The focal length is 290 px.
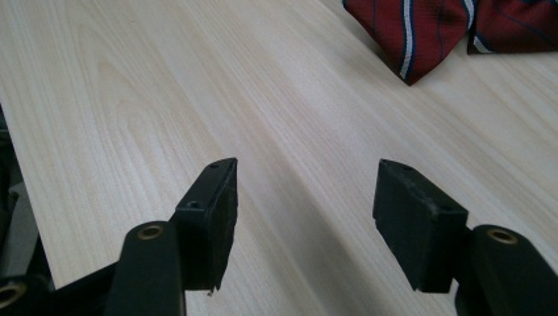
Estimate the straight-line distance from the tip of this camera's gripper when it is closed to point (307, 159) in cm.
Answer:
4.3

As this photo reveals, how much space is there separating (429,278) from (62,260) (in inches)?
6.65

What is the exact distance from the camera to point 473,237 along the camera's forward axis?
0.215 ft

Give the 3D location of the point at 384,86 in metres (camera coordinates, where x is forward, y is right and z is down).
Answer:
(0.167, 0.063, -0.042)

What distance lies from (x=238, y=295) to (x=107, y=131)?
0.403ft

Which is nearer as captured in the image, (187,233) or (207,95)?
(187,233)

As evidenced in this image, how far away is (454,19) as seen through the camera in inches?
6.12

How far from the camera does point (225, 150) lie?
16.0 centimetres

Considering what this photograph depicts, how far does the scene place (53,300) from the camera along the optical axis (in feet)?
0.18

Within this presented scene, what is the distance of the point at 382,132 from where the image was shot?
0.16 m

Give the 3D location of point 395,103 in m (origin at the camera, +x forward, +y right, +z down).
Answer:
(0.162, 0.067, -0.032)

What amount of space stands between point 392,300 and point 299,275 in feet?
0.14

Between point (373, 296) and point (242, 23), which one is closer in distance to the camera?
point (373, 296)

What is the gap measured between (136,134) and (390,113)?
14.8 cm

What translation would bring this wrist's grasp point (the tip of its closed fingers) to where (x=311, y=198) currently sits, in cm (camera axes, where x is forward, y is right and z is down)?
(3.5, 0.8, 1.2)

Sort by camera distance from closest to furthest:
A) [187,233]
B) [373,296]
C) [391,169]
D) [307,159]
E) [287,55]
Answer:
[187,233] < [391,169] < [373,296] < [307,159] < [287,55]

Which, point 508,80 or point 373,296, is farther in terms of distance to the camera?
point 508,80

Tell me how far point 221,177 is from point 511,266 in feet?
0.23

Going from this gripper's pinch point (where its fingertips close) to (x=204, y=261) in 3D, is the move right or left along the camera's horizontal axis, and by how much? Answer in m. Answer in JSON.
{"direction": "left", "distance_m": 0.027}

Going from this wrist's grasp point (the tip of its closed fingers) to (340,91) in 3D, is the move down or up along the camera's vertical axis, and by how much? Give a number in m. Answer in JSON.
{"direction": "up", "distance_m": 0.048}

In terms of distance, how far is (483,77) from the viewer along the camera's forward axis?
16.4 centimetres

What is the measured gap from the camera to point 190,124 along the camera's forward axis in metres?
0.17

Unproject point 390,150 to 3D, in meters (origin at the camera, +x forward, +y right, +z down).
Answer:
(0.153, 0.060, -0.004)

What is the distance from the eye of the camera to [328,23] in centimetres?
18.5

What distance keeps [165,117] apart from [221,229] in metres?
0.11

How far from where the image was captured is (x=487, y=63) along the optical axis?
16.7 cm

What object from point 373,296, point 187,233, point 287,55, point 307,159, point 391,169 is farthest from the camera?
point 287,55
